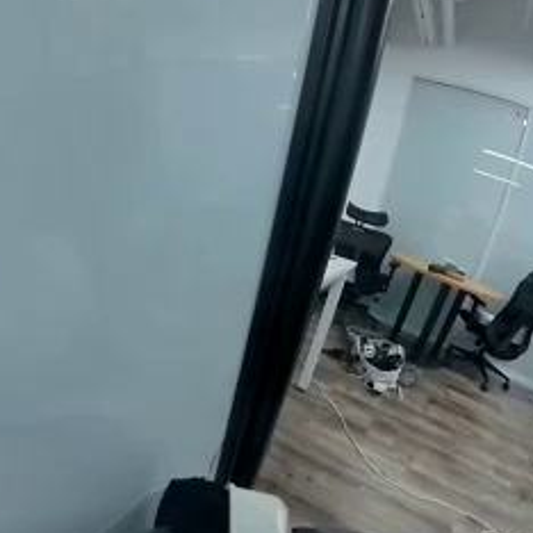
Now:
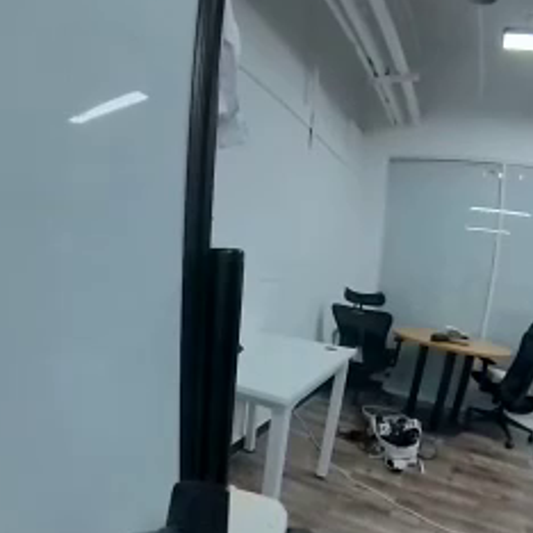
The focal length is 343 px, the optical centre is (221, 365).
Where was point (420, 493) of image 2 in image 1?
[396, 417]
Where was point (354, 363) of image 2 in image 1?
[347, 281]
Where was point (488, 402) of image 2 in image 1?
[471, 342]
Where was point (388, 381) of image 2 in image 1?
[375, 306]
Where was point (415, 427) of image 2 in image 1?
[399, 353]
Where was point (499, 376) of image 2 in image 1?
[487, 319]
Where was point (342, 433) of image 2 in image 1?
[326, 350]
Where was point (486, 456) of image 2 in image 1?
[462, 394]
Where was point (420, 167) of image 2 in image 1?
[444, 92]
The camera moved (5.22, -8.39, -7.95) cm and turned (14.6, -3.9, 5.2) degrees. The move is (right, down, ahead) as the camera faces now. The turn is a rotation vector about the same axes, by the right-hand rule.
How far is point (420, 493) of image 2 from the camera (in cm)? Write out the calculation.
Match in image 1: (396, 417)
Lens distortion: too large to triangulate
Depth ~ 183.9 cm
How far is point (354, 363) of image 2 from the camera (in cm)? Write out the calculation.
Match in image 1: (347, 281)
Lens distortion: too large to triangulate
Depth ~ 314.3 cm
